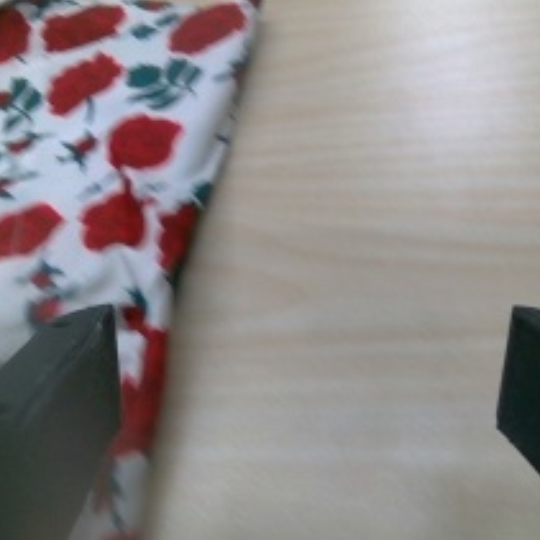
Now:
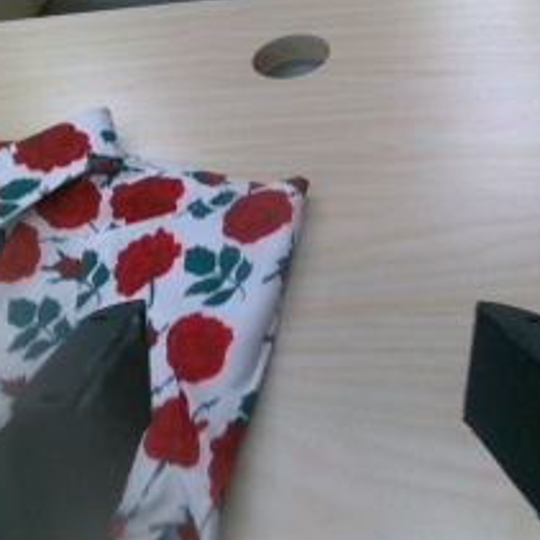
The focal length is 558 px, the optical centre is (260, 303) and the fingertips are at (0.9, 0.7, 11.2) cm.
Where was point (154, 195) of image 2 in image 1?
[91, 23]
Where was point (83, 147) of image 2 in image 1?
out of view
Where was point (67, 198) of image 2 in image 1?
out of view
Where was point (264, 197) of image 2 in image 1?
[215, 11]
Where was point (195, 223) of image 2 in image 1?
[138, 45]
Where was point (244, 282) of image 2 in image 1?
[193, 85]
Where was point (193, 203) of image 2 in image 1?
[135, 27]
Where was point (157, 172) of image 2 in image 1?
[93, 3]
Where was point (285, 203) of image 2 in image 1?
[237, 13]
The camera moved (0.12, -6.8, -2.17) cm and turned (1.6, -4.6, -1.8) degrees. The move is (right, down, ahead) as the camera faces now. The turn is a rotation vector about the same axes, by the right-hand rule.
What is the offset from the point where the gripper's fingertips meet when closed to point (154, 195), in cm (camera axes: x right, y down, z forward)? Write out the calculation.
Match in image 1: (91, 23)
Lens distortion: small
Without the rotation = (91, 23) rotated by (-1.6, 4.6, 1.8) degrees = (149, 43)
Disparity in y = 43 - 195 = -152 px
Pixels from centre = 43 - 303 = -260 px
Depth = (focal length * move down - pixels from centre * move ahead) / disparity = (558 * (-6.8) - (-260) * (-2.17)) / (-152) = (-3794.4 - 564.2) / (-152) = -4358.6 / (-152) = 28.7 cm
Right of the camera = (x - centre x) * depth / focal length = (154 - 260) * 28.7 / 558 = -5.5 cm
Down from the camera = (y - centre y) * depth / focal length = (195 - 303) * 28.7 / 558 = -5.6 cm
From the fingertips = (right, down, depth) - fingertips = (-5.5, -5.6, 28.7) - (0.9, 0.7, 11.2) = (-6.4, -6.3, 17.5) cm
Would the fingertips close on that exact spot? no
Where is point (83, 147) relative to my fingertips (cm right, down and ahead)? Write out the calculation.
Match in image 1: out of view, so can't triangulate
Depth ≈ 29.6 cm
Right of the camera = (x - centre x) * depth / focal length = (83 - 260) * 29.6 / 558 = -9.4 cm
Down from the camera = (y - centre y) * depth / focal length = (147 - 303) * 29.6 / 558 = -8.3 cm
From the fingertips = (right, down, depth) - fingertips = (-9.4, -8.3, 29.6) - (0.9, 0.7, 11.2) = (-10.3, -9.0, 18.4) cm
Would the fingertips close on that exact spot? no
